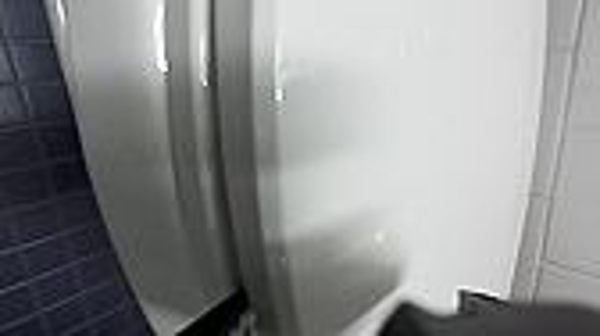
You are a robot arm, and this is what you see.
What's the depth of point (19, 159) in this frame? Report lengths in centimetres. Around 43.1 cm.
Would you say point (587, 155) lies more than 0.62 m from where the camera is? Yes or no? no
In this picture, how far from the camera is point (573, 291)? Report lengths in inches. 13.7 in or so.
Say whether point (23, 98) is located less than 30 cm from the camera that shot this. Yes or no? no
